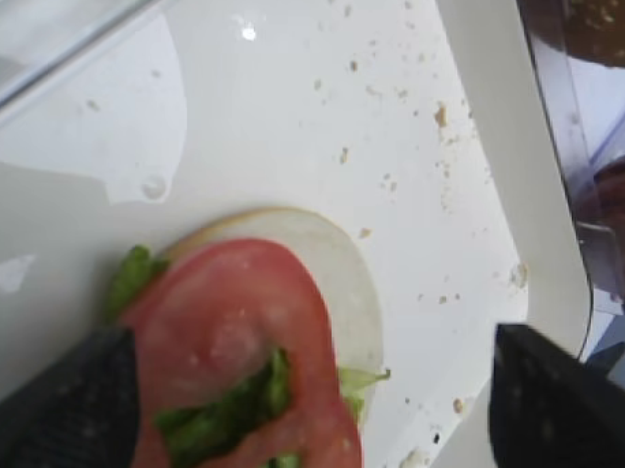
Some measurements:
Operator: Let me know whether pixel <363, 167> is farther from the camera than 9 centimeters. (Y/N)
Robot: Y
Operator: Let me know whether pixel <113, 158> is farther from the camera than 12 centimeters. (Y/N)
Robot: Y
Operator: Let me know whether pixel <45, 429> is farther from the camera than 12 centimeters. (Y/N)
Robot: N
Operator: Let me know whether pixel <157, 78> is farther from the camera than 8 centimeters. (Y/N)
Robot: Y
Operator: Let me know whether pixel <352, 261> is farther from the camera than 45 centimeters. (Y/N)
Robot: N
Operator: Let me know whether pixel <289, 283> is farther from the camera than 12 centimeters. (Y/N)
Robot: Y
